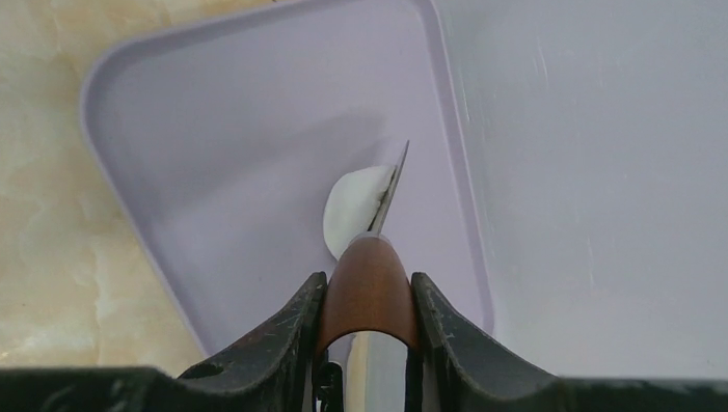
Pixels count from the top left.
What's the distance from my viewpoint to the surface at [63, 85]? The surface at [63, 85] sits about 18.0 centimeters away.
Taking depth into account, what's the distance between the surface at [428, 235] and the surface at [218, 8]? 19.8 centimeters
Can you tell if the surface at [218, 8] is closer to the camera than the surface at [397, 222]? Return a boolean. true
